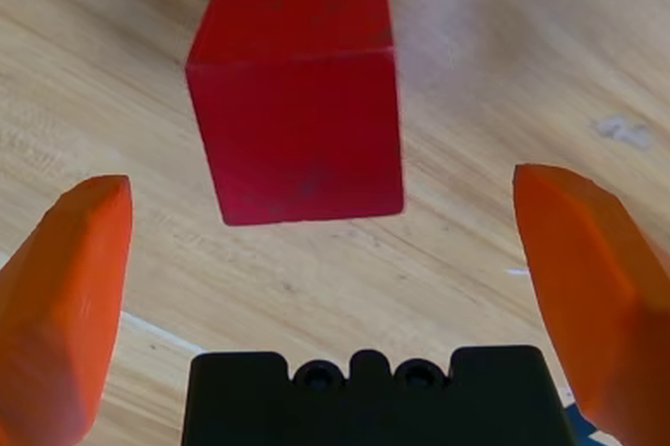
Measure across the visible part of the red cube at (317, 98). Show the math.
Real span ≈ 3.8 cm
Endpoints: (195, 108), (397, 92)
Span in pixels = √((397 - 195)² + (108 - 92)²) = 203 px
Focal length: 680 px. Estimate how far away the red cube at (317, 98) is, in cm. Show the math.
Distance from the camera = focal length · real span / span in pixels = 680 · 3.8 / 203 = 12.7 cm
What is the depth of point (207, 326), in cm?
23.0
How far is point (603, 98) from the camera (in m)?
0.168
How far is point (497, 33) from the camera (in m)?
0.161
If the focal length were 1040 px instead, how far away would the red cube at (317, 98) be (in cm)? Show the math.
Distance from the camera = focal length · real span / span in pixels = 1040 · 3.8 / 203 = 19.5 cm
